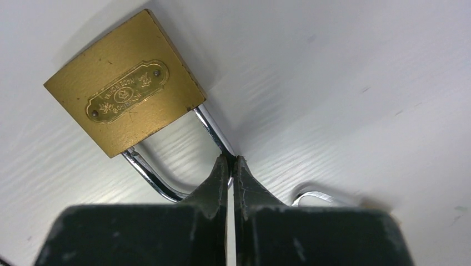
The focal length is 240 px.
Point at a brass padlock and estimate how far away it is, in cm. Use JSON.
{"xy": [126, 88], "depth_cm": 11.9}
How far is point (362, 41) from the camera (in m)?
0.126
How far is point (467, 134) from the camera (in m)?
0.149
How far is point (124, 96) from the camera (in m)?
0.120
